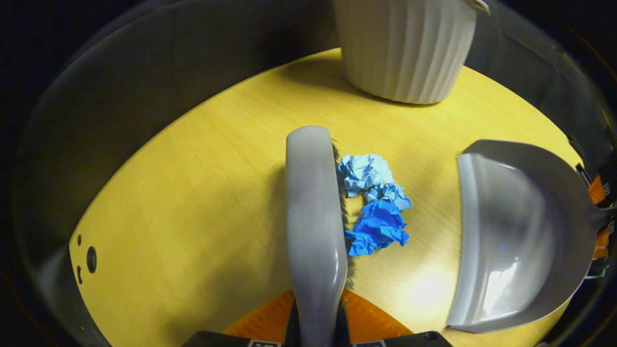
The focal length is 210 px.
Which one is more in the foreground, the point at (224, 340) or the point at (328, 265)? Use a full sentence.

Of the point at (328, 265) and the point at (224, 340), the one nearer the lens is the point at (224, 340).

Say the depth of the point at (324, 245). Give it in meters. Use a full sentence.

From the viewpoint of this photo, the point at (324, 245) is 0.112 meters away.

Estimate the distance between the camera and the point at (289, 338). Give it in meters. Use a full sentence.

The distance between the lens and the point at (289, 338) is 0.070 meters.

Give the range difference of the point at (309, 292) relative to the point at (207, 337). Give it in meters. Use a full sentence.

The point at (309, 292) is farther from the camera than the point at (207, 337) by 0.044 meters.

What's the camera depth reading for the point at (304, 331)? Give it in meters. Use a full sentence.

Measured from the camera, the point at (304, 331) is 0.085 meters away.

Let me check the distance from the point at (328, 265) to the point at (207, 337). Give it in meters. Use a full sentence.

distance from the point at (328, 265) to the point at (207, 337) is roughly 0.083 meters

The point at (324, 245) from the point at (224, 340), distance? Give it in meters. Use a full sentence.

The 3D distance between the point at (324, 245) and the point at (224, 340) comes to 0.083 meters.

